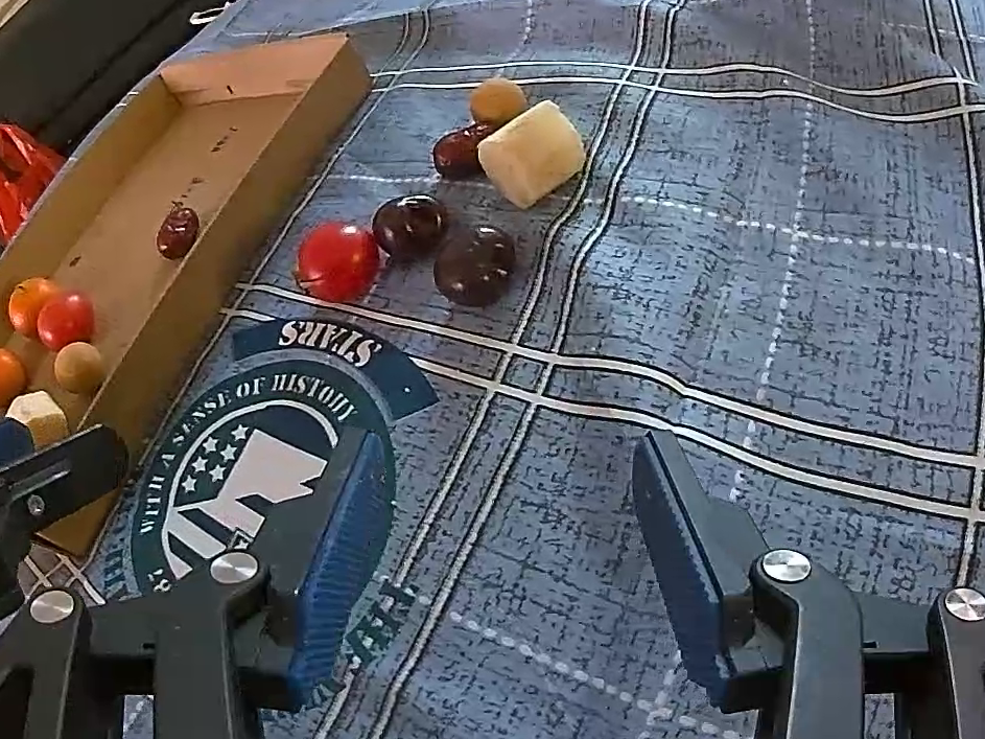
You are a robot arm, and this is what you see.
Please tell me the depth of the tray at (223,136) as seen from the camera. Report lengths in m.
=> ~0.383 metres
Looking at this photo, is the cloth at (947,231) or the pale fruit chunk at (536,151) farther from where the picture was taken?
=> the pale fruit chunk
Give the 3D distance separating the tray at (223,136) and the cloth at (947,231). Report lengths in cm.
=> ~39.7 centimetres
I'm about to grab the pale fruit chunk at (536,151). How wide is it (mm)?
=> ~38 millimetres
